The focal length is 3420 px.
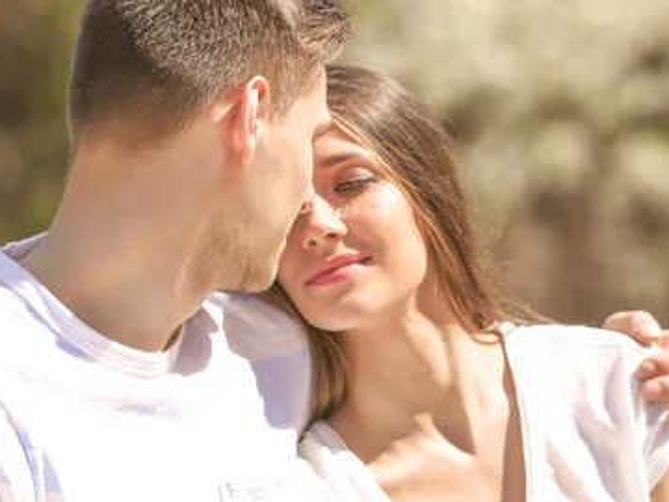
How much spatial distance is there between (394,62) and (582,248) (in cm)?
148

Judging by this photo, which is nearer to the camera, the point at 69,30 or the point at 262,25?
the point at 262,25

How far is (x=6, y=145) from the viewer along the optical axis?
21.8 meters

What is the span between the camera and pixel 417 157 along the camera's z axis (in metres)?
5.77

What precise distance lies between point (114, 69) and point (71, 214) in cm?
21

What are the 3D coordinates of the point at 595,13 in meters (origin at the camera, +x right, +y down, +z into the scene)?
(1.45, -1.31, 18.96)

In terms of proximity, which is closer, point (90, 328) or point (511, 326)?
point (90, 328)

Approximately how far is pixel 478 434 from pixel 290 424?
0.48 m

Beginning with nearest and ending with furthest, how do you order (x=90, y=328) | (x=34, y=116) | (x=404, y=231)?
(x=90, y=328) < (x=404, y=231) < (x=34, y=116)

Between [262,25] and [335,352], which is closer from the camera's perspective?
[262,25]

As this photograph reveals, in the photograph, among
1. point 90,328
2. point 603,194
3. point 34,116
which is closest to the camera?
point 90,328

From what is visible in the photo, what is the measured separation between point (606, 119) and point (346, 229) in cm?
1316

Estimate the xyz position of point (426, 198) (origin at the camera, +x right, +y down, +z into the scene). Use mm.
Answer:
(155, -89, 5768)

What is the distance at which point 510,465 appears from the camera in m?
5.68

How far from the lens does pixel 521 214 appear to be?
18.7 meters

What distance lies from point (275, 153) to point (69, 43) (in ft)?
51.6

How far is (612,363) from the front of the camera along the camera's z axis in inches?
226

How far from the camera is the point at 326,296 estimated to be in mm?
5453

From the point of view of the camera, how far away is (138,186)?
15.2ft

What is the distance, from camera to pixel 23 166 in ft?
70.8

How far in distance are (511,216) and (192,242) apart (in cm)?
1386

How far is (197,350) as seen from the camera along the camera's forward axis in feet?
16.6

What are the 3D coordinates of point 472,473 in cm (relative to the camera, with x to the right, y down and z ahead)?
(23, 37, 566)
